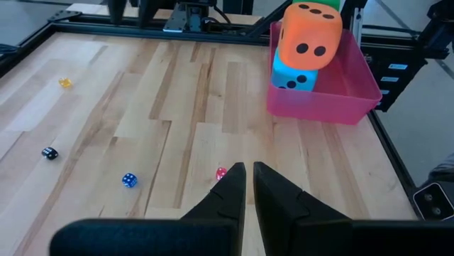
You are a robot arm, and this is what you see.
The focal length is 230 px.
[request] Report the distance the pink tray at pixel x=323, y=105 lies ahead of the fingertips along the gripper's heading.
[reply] 10.7 inches
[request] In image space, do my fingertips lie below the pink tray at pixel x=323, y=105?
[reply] yes
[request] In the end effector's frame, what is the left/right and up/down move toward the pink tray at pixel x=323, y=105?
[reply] right 5.7 inches, then down 1.4 inches
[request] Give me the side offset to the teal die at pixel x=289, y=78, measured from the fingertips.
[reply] right 3.6 inches
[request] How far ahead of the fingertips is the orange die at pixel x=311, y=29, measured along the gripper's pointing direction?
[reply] 10.2 inches
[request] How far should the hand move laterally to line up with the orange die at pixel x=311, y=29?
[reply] right 4.2 inches
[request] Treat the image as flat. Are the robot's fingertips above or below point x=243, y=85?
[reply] below
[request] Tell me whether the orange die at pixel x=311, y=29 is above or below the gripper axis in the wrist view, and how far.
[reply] up 3.1 inches
